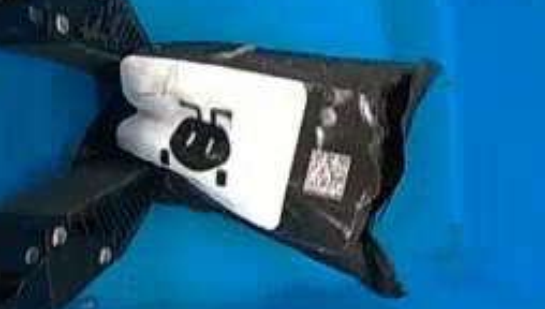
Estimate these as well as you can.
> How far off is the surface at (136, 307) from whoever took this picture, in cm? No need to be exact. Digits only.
18
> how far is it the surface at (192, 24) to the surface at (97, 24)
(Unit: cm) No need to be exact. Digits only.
5
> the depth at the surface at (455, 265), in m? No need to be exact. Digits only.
0.21
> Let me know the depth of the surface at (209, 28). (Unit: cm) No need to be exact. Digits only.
19
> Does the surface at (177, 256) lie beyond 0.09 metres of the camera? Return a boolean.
true
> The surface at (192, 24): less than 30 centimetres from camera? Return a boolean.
true
